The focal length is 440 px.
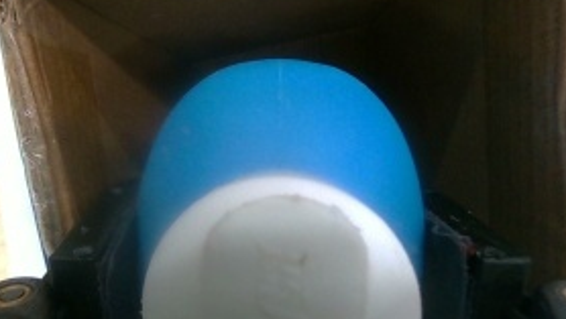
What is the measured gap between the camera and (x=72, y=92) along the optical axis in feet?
0.324

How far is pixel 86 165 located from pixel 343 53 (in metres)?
0.167

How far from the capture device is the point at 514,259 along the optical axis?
7.3 cm

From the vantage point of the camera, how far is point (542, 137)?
9.5 cm

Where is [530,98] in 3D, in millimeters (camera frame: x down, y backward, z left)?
(-12, -97, -49)

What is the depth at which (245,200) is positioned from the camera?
2.41 inches

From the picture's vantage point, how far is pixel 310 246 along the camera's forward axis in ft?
0.202

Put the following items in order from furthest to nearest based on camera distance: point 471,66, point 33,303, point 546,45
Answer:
point 471,66
point 546,45
point 33,303

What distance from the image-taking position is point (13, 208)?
0.255 m

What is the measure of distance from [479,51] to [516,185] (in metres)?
0.037

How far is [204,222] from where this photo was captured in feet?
0.201

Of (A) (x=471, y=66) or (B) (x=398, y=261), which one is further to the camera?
(A) (x=471, y=66)

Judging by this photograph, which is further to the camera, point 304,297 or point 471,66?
point 471,66

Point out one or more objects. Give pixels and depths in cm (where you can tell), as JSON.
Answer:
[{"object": "box", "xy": [88, 59]}, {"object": "blue cup", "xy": [279, 242], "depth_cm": 6.1}]

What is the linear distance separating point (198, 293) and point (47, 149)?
0.050 metres

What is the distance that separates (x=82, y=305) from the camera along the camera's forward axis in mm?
65

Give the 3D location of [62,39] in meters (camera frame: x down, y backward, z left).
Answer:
(-0.027, -0.095, 0.050)

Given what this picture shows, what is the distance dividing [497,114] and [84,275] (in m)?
0.097
